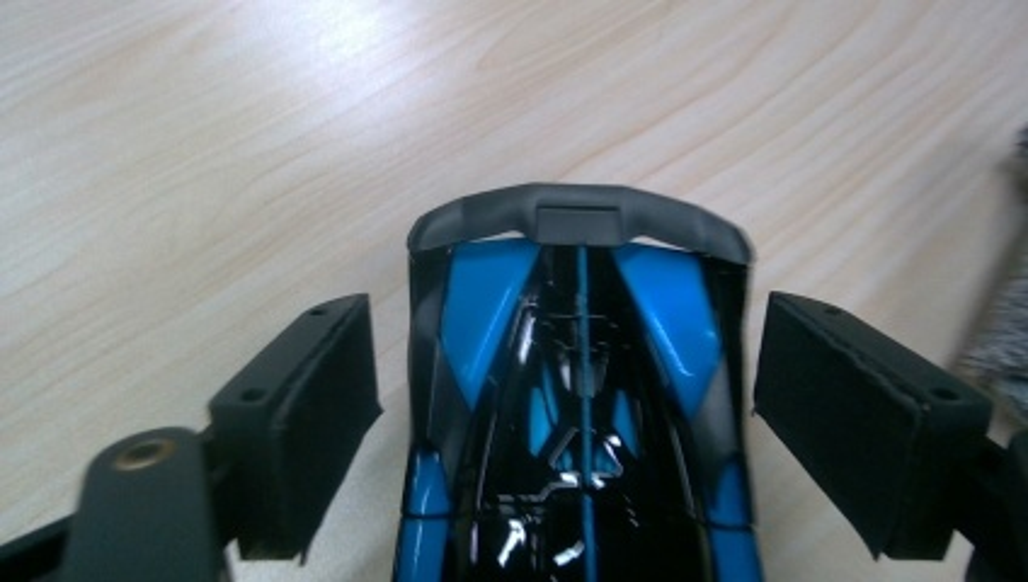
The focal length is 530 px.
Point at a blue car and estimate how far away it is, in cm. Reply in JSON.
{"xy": [580, 481], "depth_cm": 7.8}
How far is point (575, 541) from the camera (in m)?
0.075
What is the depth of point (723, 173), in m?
0.154
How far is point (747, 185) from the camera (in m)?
0.152
